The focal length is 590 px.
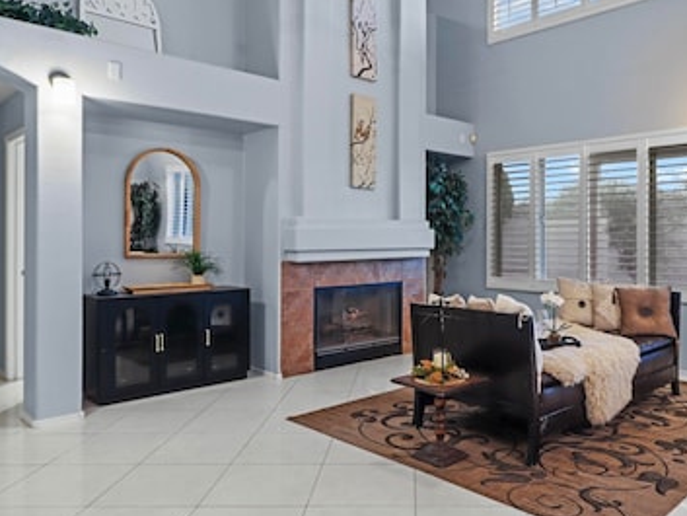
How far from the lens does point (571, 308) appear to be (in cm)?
514

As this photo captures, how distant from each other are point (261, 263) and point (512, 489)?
343 centimetres

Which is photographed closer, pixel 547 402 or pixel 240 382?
pixel 547 402

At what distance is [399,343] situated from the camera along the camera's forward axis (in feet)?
21.9

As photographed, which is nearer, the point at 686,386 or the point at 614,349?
the point at 614,349

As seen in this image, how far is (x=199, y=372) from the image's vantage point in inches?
211

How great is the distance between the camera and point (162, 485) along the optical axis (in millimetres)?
3320

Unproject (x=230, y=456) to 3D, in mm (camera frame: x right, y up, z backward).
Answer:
(-668, -1214, -3724)

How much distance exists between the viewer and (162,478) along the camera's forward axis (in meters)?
3.43

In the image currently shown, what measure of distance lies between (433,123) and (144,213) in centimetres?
332

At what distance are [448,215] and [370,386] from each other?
106 inches

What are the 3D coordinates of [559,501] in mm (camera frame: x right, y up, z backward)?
(1092, -1226, -2854)

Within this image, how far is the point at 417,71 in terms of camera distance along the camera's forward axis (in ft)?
21.2

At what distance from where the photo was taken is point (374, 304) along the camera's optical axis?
6.45 m

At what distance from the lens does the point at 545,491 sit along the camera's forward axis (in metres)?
2.98

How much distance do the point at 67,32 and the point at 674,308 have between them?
5.20 meters

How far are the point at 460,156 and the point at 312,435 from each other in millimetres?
4347

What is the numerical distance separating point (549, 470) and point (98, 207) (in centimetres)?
419

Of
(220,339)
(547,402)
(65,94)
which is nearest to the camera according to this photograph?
(547,402)

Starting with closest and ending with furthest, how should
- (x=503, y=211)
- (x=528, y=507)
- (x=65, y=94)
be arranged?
(x=528, y=507)
(x=65, y=94)
(x=503, y=211)

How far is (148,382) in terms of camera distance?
5107 mm

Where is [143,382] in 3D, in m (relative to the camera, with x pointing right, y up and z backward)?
(-1.61, -1.02, -5.09)

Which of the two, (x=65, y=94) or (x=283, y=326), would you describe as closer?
(x=65, y=94)
